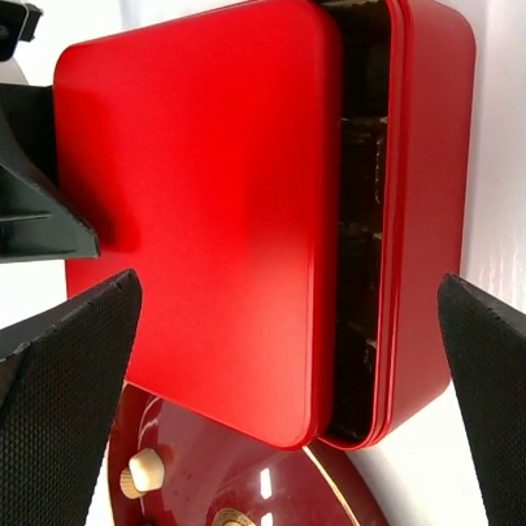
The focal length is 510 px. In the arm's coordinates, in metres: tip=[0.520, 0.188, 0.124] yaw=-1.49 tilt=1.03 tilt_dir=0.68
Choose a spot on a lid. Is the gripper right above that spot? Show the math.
Lid: at (198, 121)
Going straight down, the gripper lands at: (378, 267)
Error right in the picture ≈ -0.077 m
Error up in the picture ≈ 0.055 m
Picture right, in the arm's axes = (cos(yaw), sin(yaw)) = (cos(-1.49), sin(-1.49)) = (0.081, -0.997)
Picture up, in the arm's axes = (-sin(yaw), cos(yaw)) = (0.997, 0.081)
Move = error right · picture right + error up · picture up = -0.077 · (0.081, -0.997) + 0.055 · (0.997, 0.081) = (0.049, 0.081) m
New position = tip + move = (0.520, 0.188) + (0.049, 0.081) = (0.569, 0.269) m
Length of the move = √(0.049² + 0.081²) = 0.095 m
Lined up (within 0.02 m)? 0.095 ≥ 0.02, so no
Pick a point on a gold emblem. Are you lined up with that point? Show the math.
Gold emblem: at (235, 518)
Going straight down, the gripper lands at: (378, 267)
Error right in the picture ≈ -0.153 m
Error up in the picture ≈ -0.203 m
Picture right, in the arm's axes = (cos(yaw), sin(yaw)) = (cos(-1.49), sin(-1.49)) = (0.081, -0.997)
Picture up, in the arm's axes = (-sin(yaw), cos(yaw)) = (0.997, 0.081)
Move = error right · picture right + error up · picture up = -0.153 · (0.081, -0.997) + (-0.203) · (0.997, 0.081) = (-0.215, 0.136) m
New position = tip + move = (0.520, 0.188) + (-0.215, 0.136) = (0.305, 0.324) m
Length of the move = √((-0.215)² + 0.136²) = 0.254 m
Lined up (within 0.02 m)? 0.254 ≥ 0.02, so no
